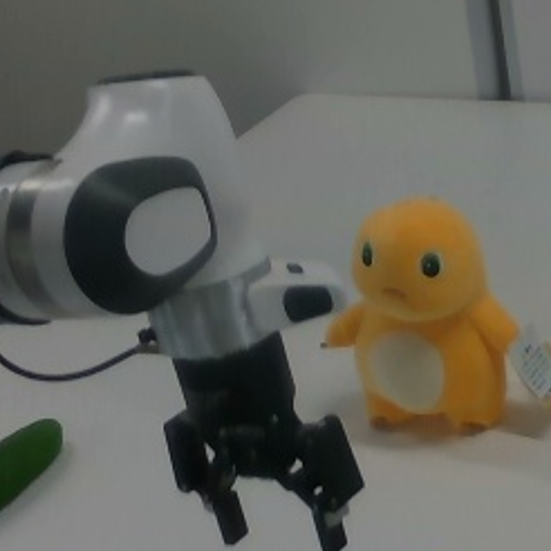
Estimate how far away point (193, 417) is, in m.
0.92
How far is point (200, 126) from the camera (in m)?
0.83
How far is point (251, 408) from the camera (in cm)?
90.2
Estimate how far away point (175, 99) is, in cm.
82.1
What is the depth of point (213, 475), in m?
0.96
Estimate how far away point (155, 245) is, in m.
0.78
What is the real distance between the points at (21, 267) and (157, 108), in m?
0.13
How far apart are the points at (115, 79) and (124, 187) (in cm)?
9.0
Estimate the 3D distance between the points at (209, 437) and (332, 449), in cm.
10.0
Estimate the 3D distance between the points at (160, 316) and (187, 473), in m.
0.15
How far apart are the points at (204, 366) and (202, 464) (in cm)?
12.7
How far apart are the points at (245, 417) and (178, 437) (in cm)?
9.0
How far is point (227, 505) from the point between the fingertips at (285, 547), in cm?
5.4
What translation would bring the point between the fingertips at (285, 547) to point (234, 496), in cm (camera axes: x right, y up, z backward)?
-4.0, 3.6, -1.5
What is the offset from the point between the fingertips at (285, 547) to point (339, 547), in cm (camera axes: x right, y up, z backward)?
4.3, 0.4, 3.8
